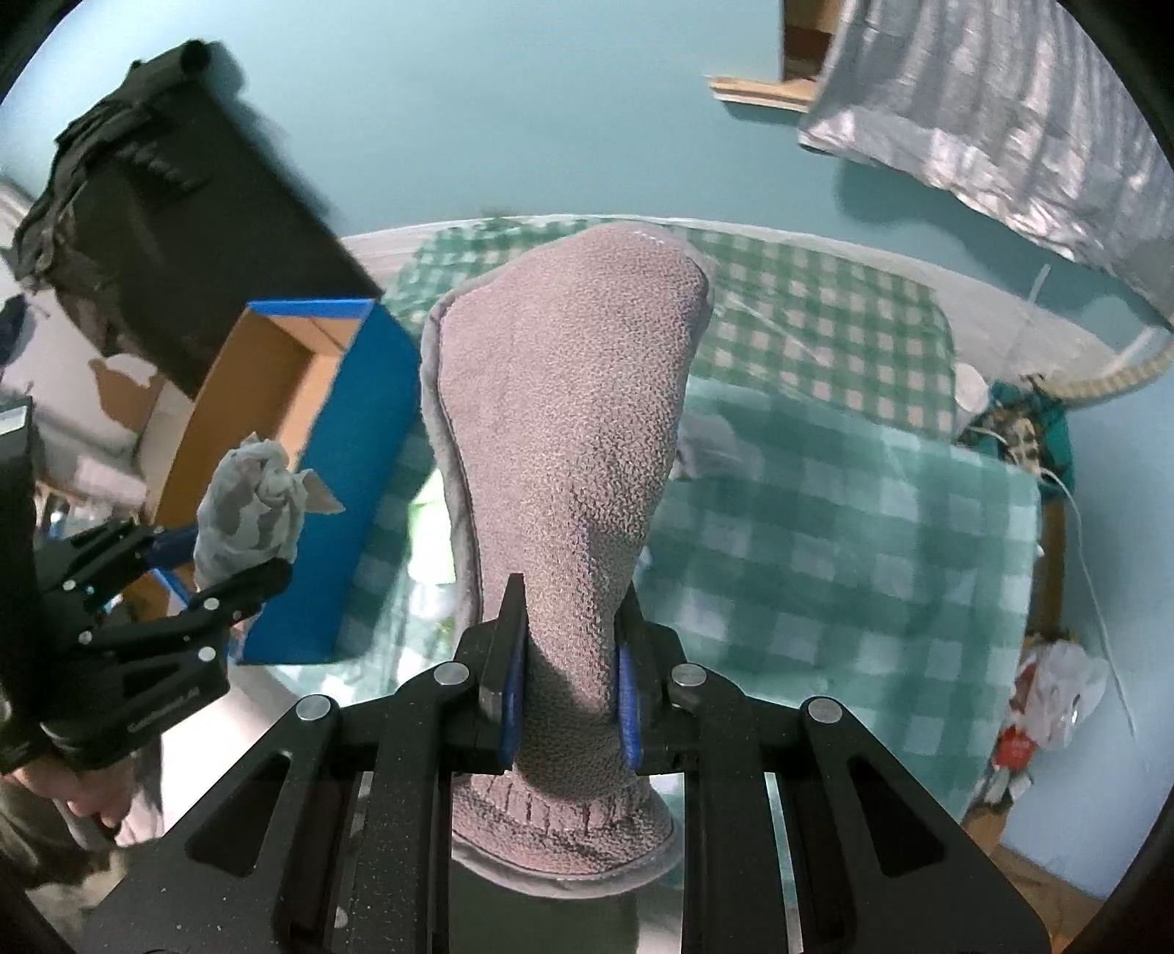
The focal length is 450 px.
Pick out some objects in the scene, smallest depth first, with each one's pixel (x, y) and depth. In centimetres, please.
blue cardboard box: [335, 381]; 30.0 cm
green checkered tablecloth: [874, 343]; 65.1 cm

